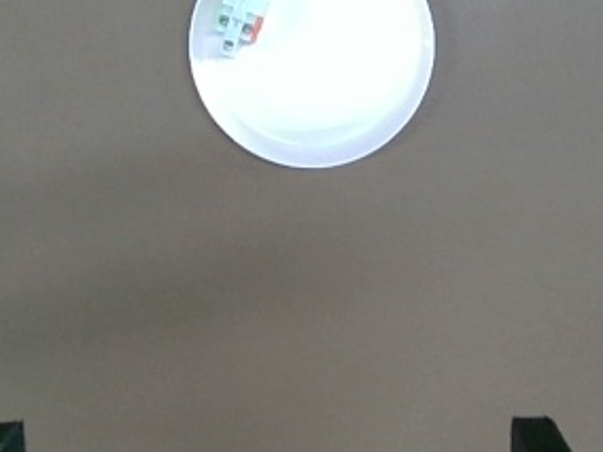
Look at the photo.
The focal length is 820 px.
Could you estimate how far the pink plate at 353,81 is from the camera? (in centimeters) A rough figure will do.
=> Measured from the camera, the pink plate at 353,81 is 62 cm away.
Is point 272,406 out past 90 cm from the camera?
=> No.
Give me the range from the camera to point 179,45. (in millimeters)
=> Point 179,45 appears at a camera distance of 626 mm.
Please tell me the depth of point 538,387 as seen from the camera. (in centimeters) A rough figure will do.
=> Point 538,387 lies at roughly 68 cm from the camera.
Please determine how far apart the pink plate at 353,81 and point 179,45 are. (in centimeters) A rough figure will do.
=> The pink plate at 353,81 and point 179,45 sit about 14 cm from each other.
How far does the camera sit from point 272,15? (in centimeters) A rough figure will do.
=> In this image, the depth of point 272,15 is roughly 61 cm.
